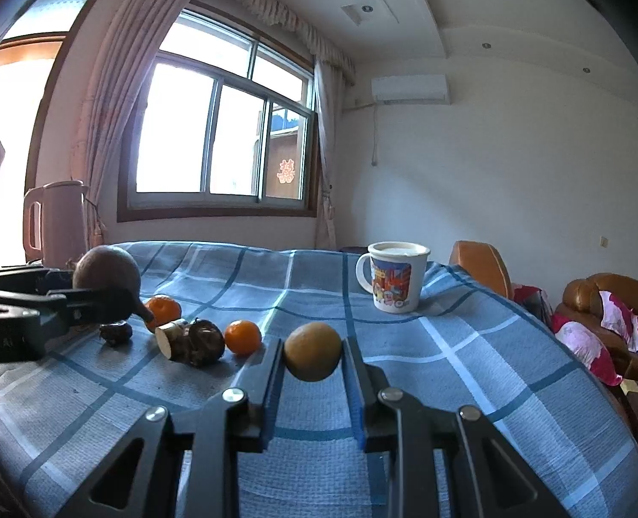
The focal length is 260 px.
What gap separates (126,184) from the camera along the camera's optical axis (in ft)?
3.46

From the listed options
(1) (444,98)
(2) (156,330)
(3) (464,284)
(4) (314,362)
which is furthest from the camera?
(1) (444,98)

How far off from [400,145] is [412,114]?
37.3 cm

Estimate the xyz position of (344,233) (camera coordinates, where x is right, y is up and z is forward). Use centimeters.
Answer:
(27.8, 28.1, 282.7)

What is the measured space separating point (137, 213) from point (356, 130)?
7.552 feet

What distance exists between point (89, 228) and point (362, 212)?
240.0 centimetres

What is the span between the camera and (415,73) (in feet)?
6.94

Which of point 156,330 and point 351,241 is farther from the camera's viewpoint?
point 351,241

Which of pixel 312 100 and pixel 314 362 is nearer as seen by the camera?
pixel 314 362

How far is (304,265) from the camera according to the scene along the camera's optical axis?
1.626 ft

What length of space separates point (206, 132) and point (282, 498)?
187.9cm

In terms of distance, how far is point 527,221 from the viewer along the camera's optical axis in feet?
5.86

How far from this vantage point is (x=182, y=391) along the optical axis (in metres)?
0.17

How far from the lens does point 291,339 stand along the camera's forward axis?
111 millimetres

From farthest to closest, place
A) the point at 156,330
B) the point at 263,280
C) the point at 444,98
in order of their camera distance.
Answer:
the point at 444,98
the point at 263,280
the point at 156,330

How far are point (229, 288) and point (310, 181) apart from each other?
87.62 inches

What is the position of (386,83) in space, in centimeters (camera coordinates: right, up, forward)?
(69.8, 181.0, 217.6)

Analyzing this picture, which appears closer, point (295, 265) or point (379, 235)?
point (295, 265)

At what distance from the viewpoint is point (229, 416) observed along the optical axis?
0.07m

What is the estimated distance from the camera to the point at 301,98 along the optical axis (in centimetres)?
236.2

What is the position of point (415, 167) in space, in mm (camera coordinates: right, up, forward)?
(935, 899, 2327)

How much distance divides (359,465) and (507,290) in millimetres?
1178

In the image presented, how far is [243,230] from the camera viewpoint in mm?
1855
